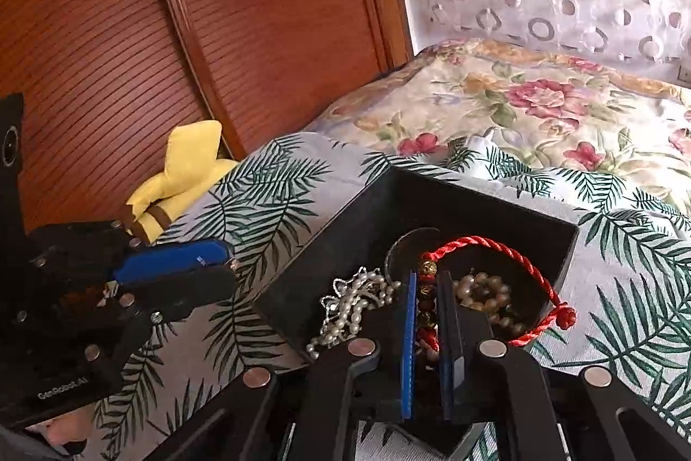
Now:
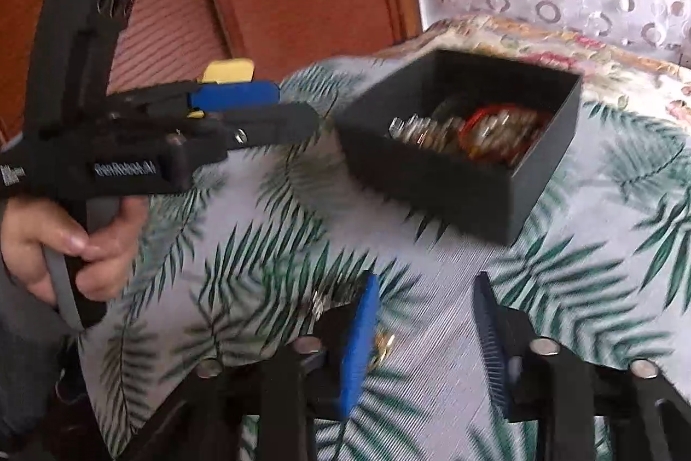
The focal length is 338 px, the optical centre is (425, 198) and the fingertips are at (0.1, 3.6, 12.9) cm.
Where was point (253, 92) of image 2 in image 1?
[175, 257]
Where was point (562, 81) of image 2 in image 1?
[551, 235]
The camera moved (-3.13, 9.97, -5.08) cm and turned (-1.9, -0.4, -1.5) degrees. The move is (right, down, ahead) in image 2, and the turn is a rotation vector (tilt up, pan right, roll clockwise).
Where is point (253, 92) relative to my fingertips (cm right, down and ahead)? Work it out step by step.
In image 1: (175, 257)
Lens distortion: too large to triangulate
Depth ≈ 19.1 cm
Right of the camera ≈ -11.2 cm
Down from the camera ≈ -6.9 cm
Offset = (right, down, depth) - fingertips = (-11.2, -6.9, 19.1) - (0.1, 3.6, 12.9) = (-11.3, -10.5, 6.2) cm
If I closed now, would that point be between the fingertips? no
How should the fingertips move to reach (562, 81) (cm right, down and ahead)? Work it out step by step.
In image 1: (551, 235)
Lens distortion: too large to triangulate
Depth ≈ 21.9 cm
Right of the camera ≈ 9.8 cm
Down from the camera ≈ -8.4 cm
Offset = (right, down, depth) - fingertips = (9.8, -8.4, 21.9) - (0.1, 3.6, 12.9) = (9.7, -12.0, 9.0) cm
If I closed now, would that point be between the fingertips? no
